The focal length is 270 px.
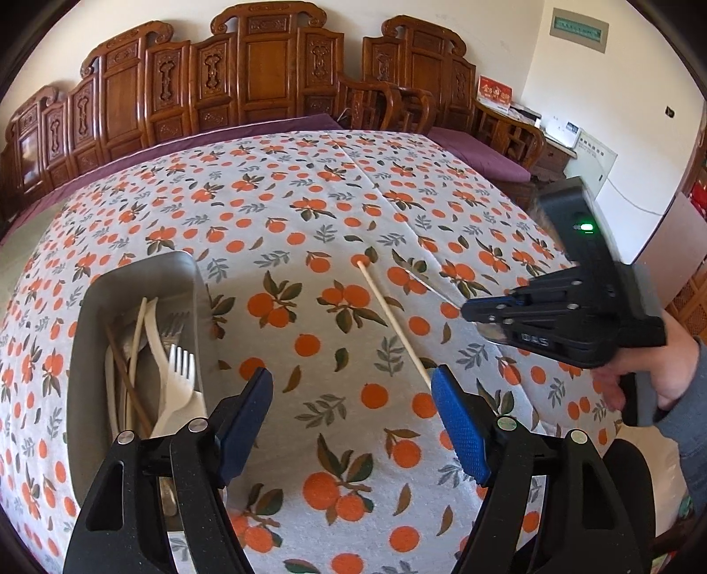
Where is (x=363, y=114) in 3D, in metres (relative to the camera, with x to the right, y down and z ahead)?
(0.037, -0.682, 0.828)

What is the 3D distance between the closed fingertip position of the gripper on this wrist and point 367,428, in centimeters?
7.7

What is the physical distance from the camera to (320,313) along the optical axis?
0.785 feet

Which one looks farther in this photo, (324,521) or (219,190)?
(219,190)

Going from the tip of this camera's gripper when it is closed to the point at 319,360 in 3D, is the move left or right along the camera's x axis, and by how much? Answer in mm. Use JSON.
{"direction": "left", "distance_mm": 26}

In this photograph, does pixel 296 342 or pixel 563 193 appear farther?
pixel 296 342

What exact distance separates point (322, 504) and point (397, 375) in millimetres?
116

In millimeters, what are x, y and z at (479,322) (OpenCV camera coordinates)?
(113, 19, 223)

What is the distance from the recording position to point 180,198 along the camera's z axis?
0.340 meters

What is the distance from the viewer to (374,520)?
0.449 feet

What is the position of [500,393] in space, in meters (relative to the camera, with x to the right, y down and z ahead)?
(0.131, 0.083, 0.206)

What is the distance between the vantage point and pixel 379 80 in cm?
101.1

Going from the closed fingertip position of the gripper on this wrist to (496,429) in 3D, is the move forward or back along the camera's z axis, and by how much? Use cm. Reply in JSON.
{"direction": "back", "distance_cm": 6.0}

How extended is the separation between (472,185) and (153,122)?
129.4 cm

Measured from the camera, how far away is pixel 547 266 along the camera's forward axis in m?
0.339

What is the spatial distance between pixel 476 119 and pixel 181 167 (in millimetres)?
1544

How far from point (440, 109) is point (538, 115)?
79.5 centimetres

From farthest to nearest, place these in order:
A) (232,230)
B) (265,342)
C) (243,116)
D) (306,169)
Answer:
(243,116)
(306,169)
(232,230)
(265,342)

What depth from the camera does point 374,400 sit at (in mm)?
194

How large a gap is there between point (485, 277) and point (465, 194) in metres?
0.218

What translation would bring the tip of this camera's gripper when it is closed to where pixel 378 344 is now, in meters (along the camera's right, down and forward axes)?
(0.021, 0.003, 0.096)

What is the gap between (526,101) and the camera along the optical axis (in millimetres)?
1245

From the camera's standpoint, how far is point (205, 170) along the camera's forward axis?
0.404 m

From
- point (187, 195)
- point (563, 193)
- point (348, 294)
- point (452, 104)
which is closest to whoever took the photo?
point (563, 193)

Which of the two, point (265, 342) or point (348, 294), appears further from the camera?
point (348, 294)

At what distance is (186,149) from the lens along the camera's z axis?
754 millimetres

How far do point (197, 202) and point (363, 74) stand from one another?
117.6 centimetres
